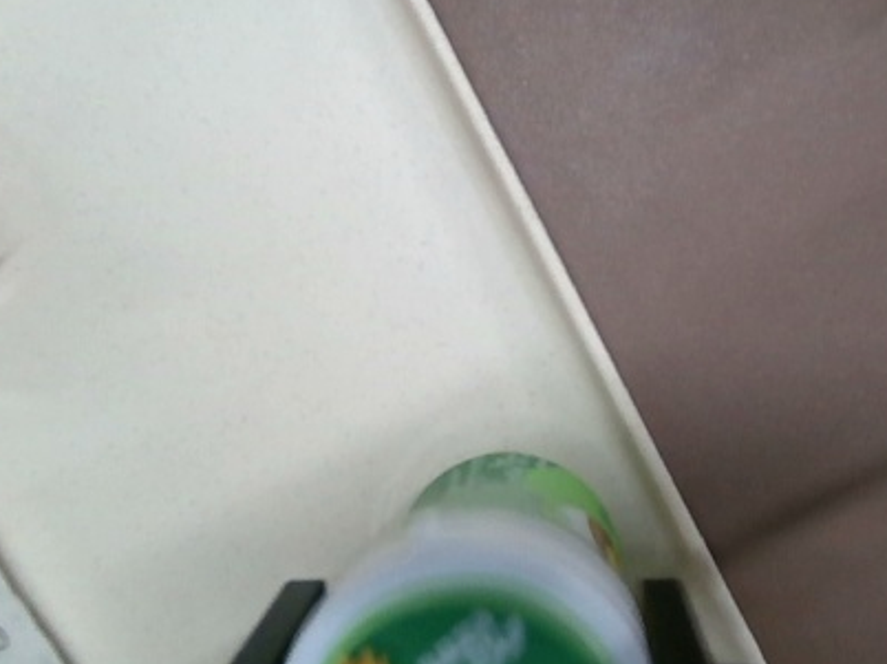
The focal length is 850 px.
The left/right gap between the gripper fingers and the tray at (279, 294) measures 52mm left.
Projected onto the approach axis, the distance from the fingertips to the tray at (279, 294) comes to 52mm.
